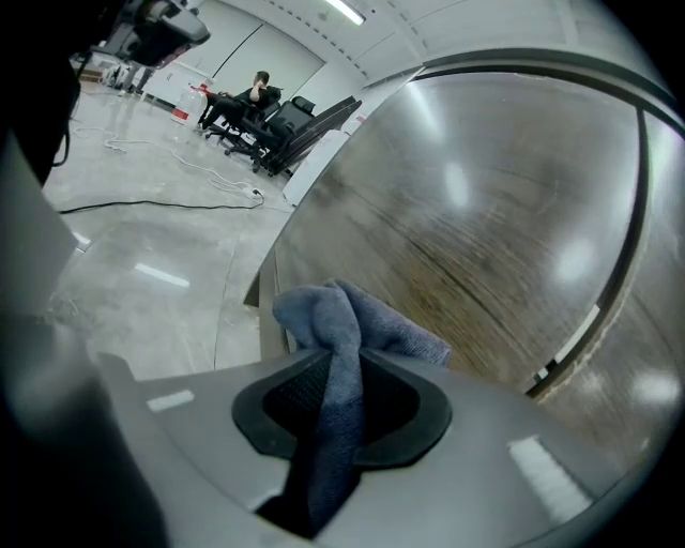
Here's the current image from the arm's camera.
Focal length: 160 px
Looking at the spot at pixel (x=435, y=218) and the spot at pixel (x=276, y=198), the camera sits closer to the spot at pixel (x=435, y=218).
Looking at the spot at pixel (x=425, y=332) and the spot at pixel (x=291, y=156), the camera sits closer to the spot at pixel (x=425, y=332).
Looking at the spot at pixel (x=466, y=276) and the spot at pixel (x=345, y=166), the camera sits closer to the spot at pixel (x=466, y=276).
Judging by eye, the spot at pixel (x=313, y=189) is 11.1 inches from the camera.
Taking depth into account, the spot at pixel (x=425, y=332) and the spot at pixel (x=291, y=156) are 103.7 inches apart.
